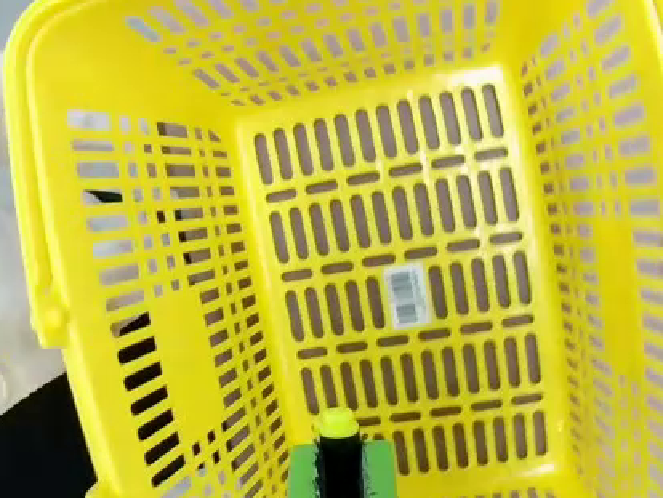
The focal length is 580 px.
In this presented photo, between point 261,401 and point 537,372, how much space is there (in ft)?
0.613

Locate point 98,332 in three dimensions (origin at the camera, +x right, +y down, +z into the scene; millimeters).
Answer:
(-102, 34, 236)

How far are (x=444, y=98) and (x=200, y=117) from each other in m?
0.156

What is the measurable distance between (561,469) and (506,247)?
0.161 meters

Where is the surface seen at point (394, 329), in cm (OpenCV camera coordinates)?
(4.2, 5.3, 38.1)

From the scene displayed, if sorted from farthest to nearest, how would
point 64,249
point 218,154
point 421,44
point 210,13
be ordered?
point 218,154
point 421,44
point 210,13
point 64,249

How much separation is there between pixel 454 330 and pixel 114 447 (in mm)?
231

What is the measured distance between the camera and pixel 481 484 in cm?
37.0

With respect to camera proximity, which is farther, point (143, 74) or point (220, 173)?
point (220, 173)

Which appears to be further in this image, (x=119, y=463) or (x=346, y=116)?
(x=346, y=116)

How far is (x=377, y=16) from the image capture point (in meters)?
0.281

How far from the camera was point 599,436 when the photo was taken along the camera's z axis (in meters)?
0.302

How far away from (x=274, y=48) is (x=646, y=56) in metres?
0.188

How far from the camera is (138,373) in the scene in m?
0.263

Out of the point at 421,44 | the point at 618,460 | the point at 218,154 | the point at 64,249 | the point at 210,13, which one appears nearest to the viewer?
the point at 64,249

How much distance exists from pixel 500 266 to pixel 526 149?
79 mm

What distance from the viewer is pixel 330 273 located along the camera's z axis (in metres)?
0.389

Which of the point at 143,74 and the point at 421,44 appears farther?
the point at 421,44

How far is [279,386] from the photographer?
39.4cm

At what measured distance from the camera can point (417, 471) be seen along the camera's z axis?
1.268 ft

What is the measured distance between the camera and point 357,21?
0.284 m

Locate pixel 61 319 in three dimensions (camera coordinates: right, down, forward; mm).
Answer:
(-111, 27, 218)

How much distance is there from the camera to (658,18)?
16.8cm
